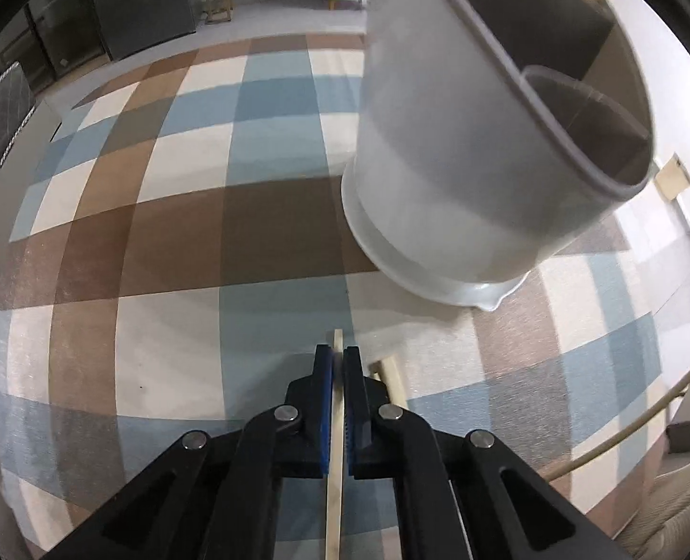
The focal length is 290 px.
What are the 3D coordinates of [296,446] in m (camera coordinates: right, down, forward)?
(-0.013, 0.044, 0.069)

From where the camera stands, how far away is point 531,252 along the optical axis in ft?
0.28

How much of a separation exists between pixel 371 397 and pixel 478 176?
7.2 centimetres

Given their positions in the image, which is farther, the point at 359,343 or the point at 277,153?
the point at 277,153

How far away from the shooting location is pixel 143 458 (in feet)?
0.32

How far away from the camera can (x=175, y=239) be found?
14.3cm

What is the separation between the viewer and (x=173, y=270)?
136 mm

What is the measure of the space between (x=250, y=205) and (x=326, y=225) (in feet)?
0.15

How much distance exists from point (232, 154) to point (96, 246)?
0.11 m

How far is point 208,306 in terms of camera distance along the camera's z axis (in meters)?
0.13

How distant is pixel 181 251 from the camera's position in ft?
0.46

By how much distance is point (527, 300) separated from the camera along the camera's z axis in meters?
0.15

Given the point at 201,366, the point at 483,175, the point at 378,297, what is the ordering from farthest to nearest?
the point at 378,297, the point at 201,366, the point at 483,175

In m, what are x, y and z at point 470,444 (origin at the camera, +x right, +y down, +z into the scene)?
(0.034, 0.043, 0.064)

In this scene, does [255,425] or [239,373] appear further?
[239,373]

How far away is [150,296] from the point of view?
0.13 m

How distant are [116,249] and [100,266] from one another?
15mm

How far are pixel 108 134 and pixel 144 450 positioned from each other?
252 mm

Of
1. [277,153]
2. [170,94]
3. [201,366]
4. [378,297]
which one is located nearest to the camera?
[201,366]

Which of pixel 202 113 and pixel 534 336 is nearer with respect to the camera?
pixel 534 336

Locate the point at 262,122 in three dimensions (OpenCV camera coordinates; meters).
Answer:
(-0.058, -0.112, 0.182)

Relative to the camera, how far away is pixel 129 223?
0.470 ft

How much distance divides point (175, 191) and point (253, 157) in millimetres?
54
